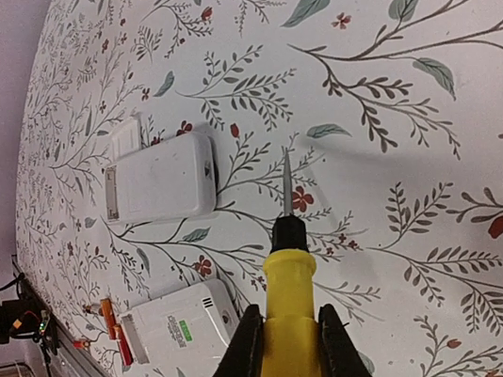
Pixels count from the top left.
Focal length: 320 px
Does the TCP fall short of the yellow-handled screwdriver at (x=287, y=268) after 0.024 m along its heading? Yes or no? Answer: No
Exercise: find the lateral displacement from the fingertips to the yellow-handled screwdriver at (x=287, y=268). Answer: 0.001 m to the left
